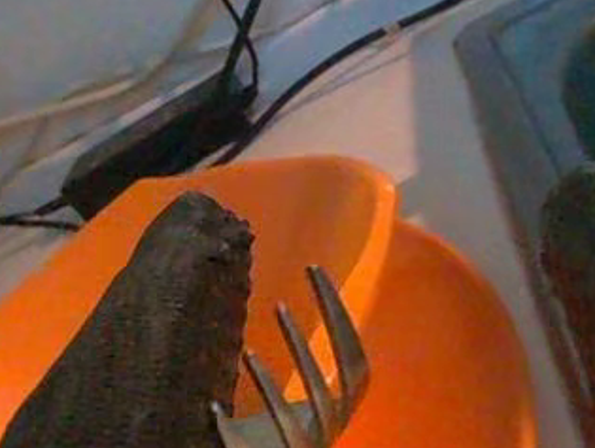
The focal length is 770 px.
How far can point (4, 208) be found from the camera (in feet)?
1.86

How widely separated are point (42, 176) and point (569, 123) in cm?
39.0

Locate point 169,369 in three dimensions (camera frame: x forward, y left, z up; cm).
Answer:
(7.1, 1.1, -1.3)

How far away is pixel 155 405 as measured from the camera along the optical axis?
2.64 inches

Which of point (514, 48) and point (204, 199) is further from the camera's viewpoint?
point (514, 48)

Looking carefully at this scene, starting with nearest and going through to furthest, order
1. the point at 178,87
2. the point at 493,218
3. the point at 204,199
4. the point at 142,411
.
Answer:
the point at 142,411, the point at 204,199, the point at 493,218, the point at 178,87

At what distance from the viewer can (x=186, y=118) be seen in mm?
480

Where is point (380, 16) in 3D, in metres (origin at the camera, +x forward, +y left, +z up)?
(0.478, -0.053, 0.133)

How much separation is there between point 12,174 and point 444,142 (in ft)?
1.16

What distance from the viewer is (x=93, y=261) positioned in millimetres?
282

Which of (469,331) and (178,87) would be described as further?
(178,87)

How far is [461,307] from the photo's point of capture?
21.2 centimetres

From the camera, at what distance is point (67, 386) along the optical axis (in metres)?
0.07

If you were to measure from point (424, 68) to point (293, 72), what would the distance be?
0.366 feet

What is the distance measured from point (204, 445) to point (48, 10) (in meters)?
0.47

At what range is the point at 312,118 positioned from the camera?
0.45 metres

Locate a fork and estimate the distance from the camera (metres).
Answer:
(299, 430), 0.099 metres

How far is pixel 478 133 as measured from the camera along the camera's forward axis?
1.074 feet
